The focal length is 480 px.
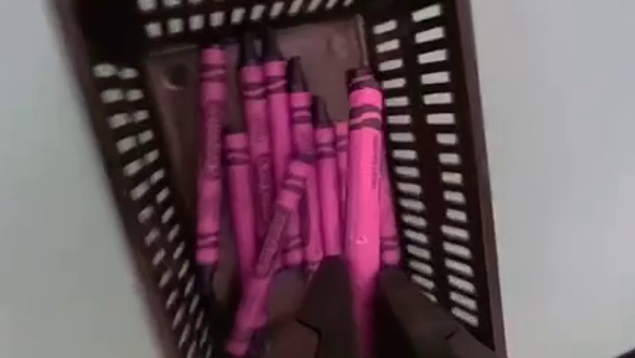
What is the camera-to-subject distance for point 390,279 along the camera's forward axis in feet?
0.311

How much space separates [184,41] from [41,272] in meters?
0.101

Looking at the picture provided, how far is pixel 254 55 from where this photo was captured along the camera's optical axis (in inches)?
6.71

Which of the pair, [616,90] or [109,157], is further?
[616,90]

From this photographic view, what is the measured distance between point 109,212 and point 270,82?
0.079m

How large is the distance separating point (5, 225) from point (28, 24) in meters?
0.071

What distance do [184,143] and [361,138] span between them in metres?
0.089

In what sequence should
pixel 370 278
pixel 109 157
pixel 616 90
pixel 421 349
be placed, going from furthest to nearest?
pixel 616 90 > pixel 109 157 > pixel 370 278 > pixel 421 349

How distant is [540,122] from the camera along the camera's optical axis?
9.05 inches

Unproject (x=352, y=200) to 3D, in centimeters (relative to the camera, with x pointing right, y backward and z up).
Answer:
(0.8, -10.6, -0.5)

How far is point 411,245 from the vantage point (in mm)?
191

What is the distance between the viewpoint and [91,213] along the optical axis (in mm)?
179

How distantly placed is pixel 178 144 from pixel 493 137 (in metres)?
0.142

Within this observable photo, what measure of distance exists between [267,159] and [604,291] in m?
0.212

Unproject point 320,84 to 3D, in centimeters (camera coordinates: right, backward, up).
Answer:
(0.1, -18.8, 3.6)

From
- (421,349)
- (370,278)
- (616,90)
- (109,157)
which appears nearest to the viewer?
(421,349)

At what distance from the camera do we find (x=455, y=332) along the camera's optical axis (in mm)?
72

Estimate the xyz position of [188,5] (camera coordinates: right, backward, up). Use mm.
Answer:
(-37, -139, 49)

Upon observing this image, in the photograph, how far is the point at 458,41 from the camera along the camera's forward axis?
0.143 m

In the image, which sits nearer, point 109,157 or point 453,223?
point 109,157

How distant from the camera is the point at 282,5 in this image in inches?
6.27

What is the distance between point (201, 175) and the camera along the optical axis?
0.165m

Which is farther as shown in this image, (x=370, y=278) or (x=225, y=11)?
(x=225, y=11)
